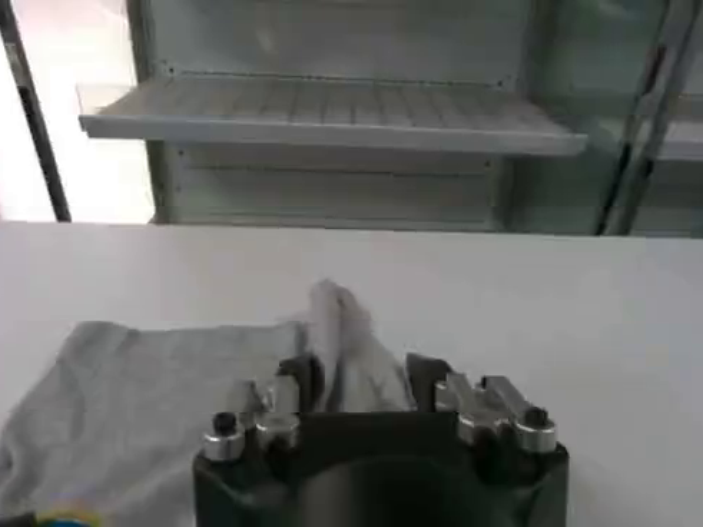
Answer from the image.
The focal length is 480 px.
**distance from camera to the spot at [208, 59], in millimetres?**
831

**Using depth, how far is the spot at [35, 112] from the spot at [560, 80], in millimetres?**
892

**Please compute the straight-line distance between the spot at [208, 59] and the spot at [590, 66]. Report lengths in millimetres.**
664

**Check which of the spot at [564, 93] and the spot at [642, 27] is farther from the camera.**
spot at [564, 93]

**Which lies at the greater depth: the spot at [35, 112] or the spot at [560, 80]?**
spot at [560, 80]

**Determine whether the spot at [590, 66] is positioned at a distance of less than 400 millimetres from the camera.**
No

